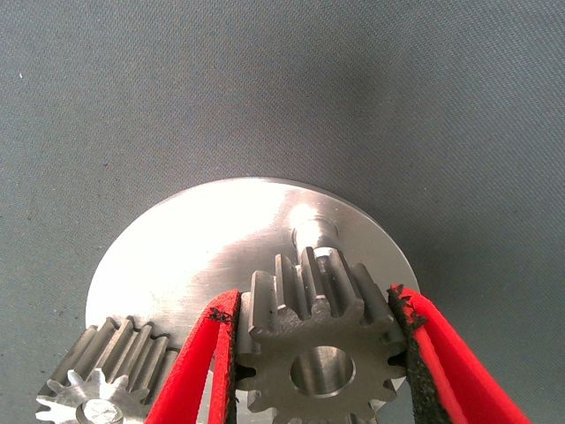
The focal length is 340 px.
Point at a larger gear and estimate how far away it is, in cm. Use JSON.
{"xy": [320, 336], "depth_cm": 7.6}
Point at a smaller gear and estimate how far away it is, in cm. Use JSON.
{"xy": [93, 401], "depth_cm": 11.5}
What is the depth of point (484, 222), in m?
0.135
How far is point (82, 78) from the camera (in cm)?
11.1
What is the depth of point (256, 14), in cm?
10.7
